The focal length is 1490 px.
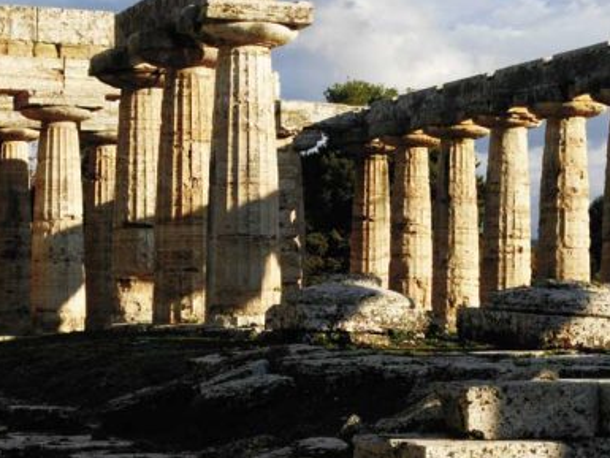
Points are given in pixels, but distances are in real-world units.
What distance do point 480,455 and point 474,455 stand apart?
6 cm

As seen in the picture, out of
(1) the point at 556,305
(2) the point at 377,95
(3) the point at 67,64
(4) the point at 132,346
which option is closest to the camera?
(1) the point at 556,305

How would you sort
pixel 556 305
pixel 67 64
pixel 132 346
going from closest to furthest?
1. pixel 556 305
2. pixel 132 346
3. pixel 67 64

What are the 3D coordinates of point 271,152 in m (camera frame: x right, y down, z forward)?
(-0.56, -1.27, 24.98)

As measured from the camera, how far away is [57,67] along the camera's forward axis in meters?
35.5

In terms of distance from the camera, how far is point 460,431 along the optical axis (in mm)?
11070

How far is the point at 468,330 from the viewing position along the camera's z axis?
2010 centimetres

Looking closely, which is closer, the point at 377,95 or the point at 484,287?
the point at 484,287

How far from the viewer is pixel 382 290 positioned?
2173cm

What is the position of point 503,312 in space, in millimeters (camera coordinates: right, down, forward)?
(2606, 1105, 19534)

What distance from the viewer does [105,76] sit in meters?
30.0

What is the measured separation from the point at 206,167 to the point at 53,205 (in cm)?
830

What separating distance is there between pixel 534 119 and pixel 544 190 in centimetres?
171

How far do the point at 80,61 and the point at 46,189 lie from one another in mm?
3212

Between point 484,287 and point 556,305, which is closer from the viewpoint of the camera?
point 556,305

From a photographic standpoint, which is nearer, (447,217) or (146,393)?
(146,393)

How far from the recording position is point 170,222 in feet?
92.1

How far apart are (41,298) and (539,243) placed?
467 inches

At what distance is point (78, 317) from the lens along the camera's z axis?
35.8 metres

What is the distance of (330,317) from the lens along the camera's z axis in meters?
20.5

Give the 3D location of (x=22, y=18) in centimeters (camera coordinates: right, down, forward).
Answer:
(-674, -503, 3578)

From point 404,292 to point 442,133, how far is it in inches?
175

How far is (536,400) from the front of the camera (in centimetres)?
1121
